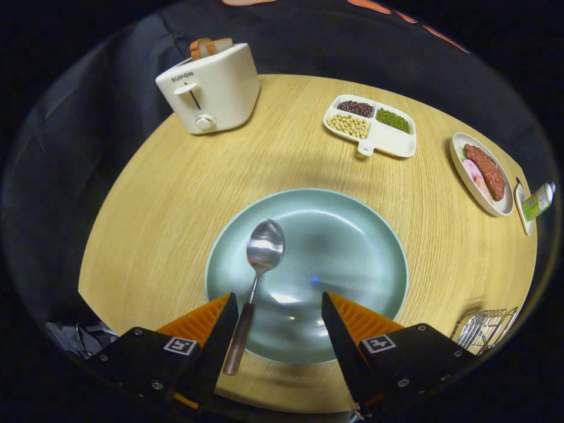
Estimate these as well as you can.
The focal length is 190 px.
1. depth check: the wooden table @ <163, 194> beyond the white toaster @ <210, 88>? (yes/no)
Yes
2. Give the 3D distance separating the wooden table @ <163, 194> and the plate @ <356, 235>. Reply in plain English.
Straight line: 0.298 m.
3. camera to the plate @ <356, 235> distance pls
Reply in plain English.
0.205 m from the camera.
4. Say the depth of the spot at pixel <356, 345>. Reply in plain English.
Its depth is about 0.067 m.
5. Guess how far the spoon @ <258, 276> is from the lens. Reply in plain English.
0.196 m from the camera.
